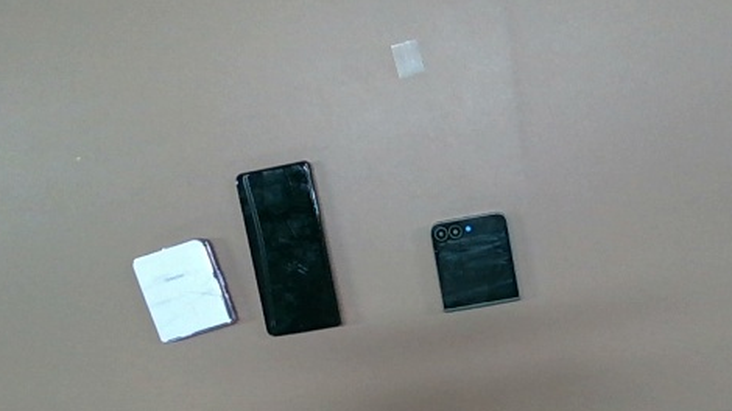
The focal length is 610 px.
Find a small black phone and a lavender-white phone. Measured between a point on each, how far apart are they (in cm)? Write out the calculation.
Small black phone: at (474, 265), depth ≈ 56.0 cm
Lavender-white phone: at (183, 288), depth ≈ 56.3 cm
Gap in the image plane ≈ 27.3 cm
Depth gap = 56.3 - 56.0 = 0.3 cm
Straight-line distance = √(gap in the image plane² + depth gap²) = √(27.3² + 0.3²) = 27.3 cm
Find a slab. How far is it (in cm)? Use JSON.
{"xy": [288, 249], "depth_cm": 56.3}
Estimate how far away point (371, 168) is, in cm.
55.8
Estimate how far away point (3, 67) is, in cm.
56.1
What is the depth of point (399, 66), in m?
0.55
